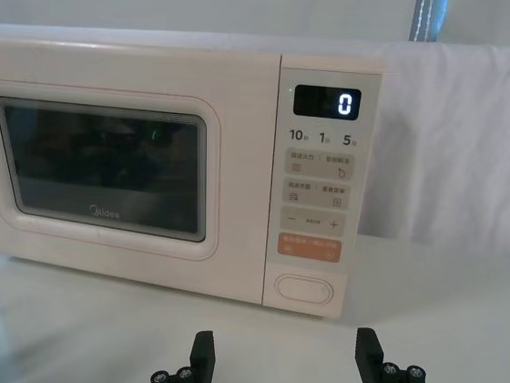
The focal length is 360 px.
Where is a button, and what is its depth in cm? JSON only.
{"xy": [314, 291], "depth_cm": 35.1}
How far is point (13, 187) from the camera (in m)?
0.387
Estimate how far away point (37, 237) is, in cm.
40.3
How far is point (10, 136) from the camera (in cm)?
36.1
